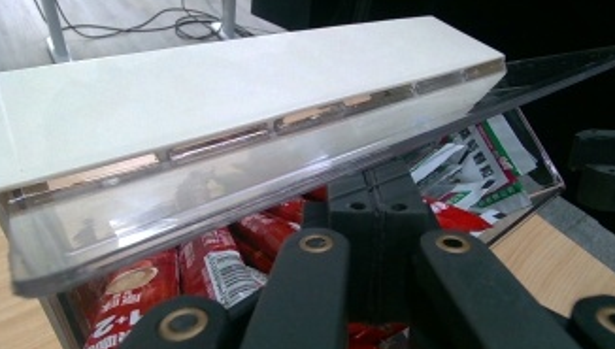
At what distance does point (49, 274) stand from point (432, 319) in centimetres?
6.7

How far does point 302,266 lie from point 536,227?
552 mm

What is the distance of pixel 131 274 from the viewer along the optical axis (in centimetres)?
13.3

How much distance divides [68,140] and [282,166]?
0.247 feet

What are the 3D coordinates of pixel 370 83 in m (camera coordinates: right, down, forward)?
(0.031, -0.044, 0.201)

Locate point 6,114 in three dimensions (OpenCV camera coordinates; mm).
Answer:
(-99, -20, 141)

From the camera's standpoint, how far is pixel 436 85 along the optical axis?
0.23 meters

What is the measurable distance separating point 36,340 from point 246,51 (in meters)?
0.29

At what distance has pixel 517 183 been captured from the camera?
0.24m

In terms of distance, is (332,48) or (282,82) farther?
(332,48)

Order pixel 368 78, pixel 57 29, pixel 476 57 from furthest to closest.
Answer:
pixel 57 29 > pixel 476 57 > pixel 368 78

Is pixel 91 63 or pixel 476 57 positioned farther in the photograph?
pixel 476 57

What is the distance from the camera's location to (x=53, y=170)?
0.13 meters

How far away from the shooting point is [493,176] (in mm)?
232

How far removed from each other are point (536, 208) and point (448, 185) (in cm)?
5.6

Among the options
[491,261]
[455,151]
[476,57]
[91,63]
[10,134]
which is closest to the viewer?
[491,261]

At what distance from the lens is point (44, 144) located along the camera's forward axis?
13.4cm

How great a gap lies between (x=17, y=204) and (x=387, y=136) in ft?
0.36

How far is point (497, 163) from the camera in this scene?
23.0cm

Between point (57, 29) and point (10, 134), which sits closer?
point (10, 134)

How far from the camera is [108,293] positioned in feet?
0.41

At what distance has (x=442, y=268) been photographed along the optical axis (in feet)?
0.22

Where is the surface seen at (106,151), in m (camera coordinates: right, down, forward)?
(-0.064, -0.007, 0.136)
